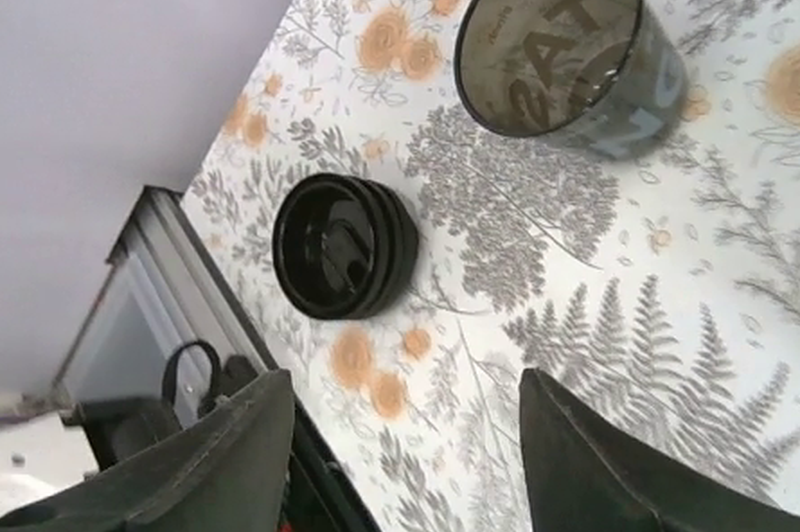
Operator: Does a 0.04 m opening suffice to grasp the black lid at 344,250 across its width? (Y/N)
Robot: N.
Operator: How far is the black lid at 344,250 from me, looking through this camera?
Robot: Approx. 44.1 cm.
